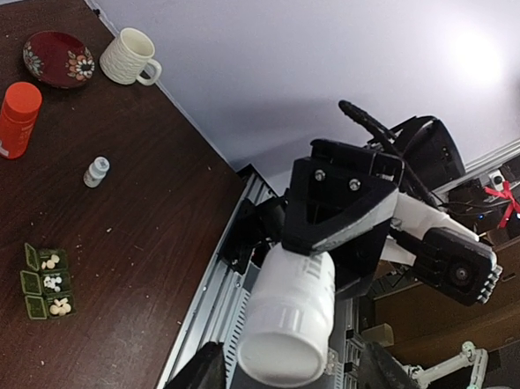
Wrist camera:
lateral correction for the white bottle located at (99,168): Left.
end effector to the white bottle located at (99,168) axial: 296 mm.
